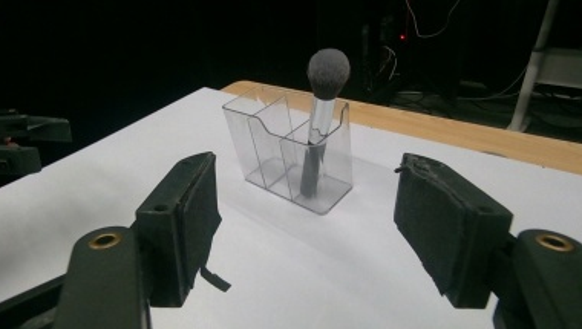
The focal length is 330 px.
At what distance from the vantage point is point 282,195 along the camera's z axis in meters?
0.372

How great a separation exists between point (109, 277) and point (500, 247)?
7.7cm

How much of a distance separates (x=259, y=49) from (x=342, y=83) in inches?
53.10

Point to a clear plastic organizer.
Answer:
[290,147]

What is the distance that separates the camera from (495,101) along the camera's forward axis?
179.3 cm

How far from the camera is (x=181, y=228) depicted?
0.073 meters

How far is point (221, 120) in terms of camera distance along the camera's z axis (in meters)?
0.567

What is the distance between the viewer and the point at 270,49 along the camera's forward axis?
1.565 meters

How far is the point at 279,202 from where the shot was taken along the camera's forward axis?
37.1 centimetres

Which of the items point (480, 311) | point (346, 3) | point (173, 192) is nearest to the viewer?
point (173, 192)

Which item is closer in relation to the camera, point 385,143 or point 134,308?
point 134,308

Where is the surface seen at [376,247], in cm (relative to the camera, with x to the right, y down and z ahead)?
(7.6, 7.5, 30.1)

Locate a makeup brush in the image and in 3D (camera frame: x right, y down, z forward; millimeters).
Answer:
(322, 115), at (27, -42, 287)

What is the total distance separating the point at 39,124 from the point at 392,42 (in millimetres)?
1826

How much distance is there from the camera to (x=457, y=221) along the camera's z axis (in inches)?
2.92

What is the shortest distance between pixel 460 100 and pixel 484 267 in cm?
203.8

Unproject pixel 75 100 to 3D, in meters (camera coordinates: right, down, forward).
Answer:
(-0.627, -0.188, 0.948)

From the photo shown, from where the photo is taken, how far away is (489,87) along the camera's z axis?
1.828 meters

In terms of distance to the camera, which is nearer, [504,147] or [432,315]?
[432,315]
